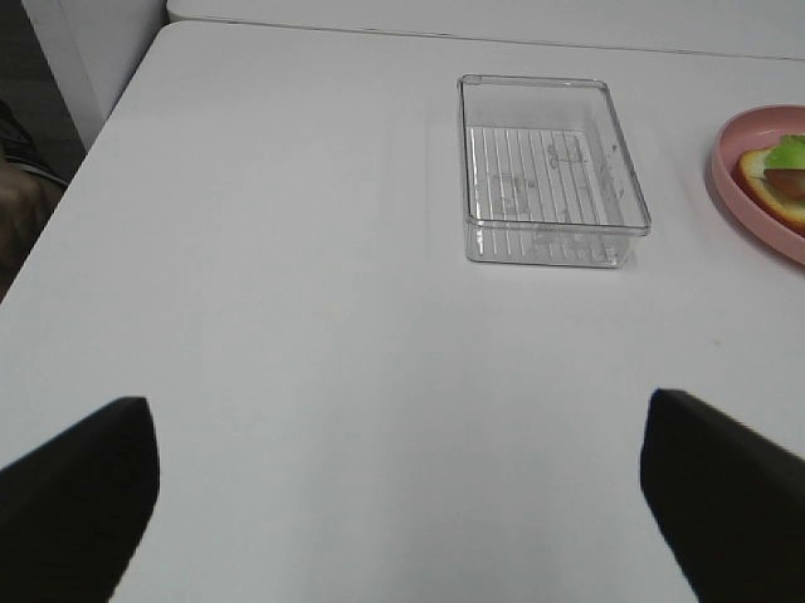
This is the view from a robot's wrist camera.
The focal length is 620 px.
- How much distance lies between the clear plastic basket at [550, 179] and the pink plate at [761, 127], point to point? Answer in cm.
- Roughly 21.4 centimetres
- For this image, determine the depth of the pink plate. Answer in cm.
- Roughly 58.4 centimetres
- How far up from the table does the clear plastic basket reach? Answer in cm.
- Roughly 4.6 centimetres
